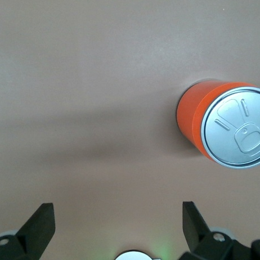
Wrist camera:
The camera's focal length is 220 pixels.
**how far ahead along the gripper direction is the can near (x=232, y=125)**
10.2 in

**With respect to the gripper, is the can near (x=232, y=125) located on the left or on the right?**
right

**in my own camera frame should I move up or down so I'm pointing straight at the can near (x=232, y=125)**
up

